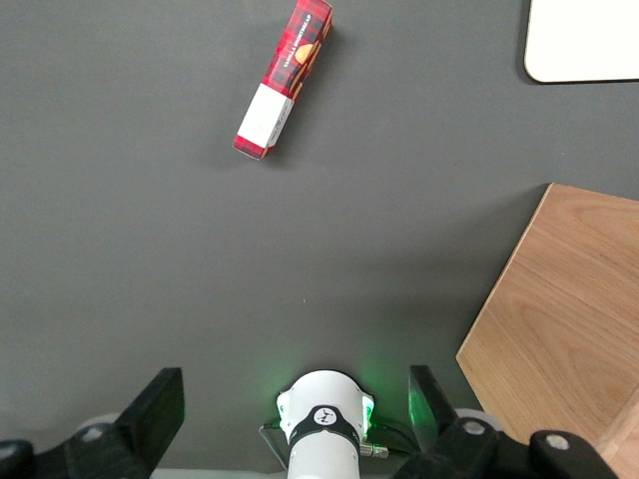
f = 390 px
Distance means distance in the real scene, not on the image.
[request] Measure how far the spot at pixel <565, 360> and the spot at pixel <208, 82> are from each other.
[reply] 619 millimetres
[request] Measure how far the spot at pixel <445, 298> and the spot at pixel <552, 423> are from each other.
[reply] 265 millimetres
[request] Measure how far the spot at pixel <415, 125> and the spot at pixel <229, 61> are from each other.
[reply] 299 millimetres
